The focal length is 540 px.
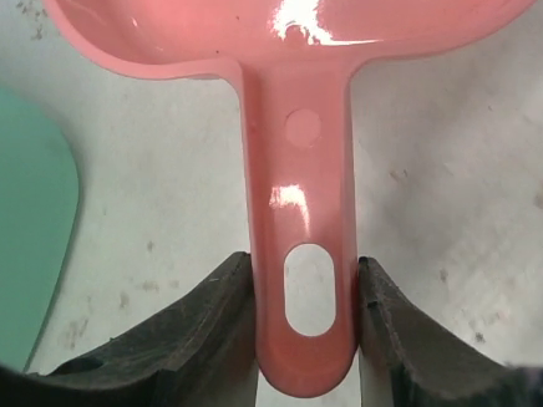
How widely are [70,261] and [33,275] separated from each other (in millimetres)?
25

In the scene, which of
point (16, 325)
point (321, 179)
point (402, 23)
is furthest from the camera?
point (16, 325)

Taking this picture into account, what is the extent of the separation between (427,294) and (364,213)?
4.7 centimetres

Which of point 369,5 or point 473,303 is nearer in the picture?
point 369,5

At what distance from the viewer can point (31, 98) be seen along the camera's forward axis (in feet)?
0.96

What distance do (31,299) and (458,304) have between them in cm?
20.5

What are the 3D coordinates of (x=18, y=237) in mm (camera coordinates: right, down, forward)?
(-109, 15, 245)

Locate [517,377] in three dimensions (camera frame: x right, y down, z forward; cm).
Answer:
(1.5, 1.1, 3.2)

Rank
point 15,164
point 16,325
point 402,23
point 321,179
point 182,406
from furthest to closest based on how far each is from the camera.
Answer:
1. point 16,325
2. point 15,164
3. point 402,23
4. point 321,179
5. point 182,406

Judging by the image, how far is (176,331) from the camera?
9.1 cm

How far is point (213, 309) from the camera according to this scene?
0.10 m

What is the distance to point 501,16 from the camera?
11.9 cm

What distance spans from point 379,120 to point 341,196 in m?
0.12

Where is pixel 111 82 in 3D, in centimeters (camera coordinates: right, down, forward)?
(-7.9, -6.1, 27.9)

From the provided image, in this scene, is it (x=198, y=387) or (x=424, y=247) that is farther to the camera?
(x=424, y=247)

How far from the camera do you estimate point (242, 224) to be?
265 mm

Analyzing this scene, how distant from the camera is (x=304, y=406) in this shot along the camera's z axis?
0.862 feet

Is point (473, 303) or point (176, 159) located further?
point (176, 159)

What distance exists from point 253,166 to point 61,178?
0.544 ft

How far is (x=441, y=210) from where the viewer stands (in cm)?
23.9

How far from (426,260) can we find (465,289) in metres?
0.02

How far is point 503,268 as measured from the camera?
233mm

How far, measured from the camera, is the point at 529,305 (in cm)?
23.1
